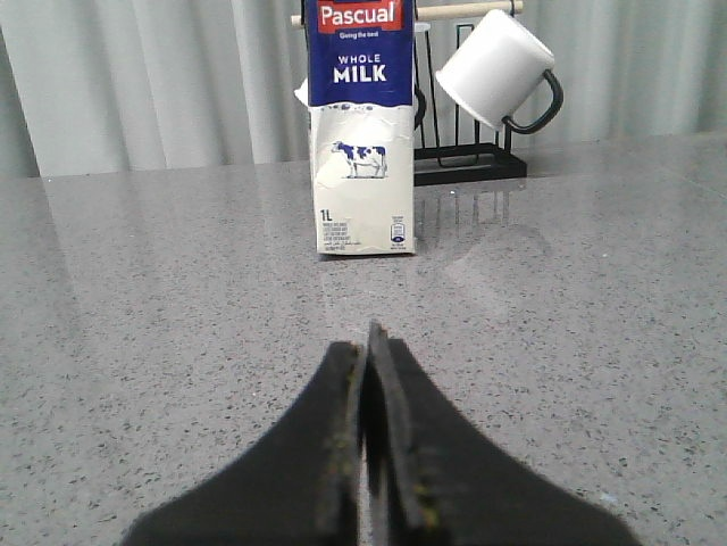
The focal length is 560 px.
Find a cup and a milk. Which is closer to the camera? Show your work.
Cup: at (501, 63), depth ≈ 53.4 cm
Milk: at (359, 40), depth ≈ 36.7 cm
Depths: 36.7 < 53.4
Closer to the camera: milk
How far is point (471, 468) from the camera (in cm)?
7.0
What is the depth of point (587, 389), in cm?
25.8
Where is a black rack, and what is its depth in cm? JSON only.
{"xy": [478, 159], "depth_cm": 68.6}
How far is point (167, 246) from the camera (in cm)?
48.0
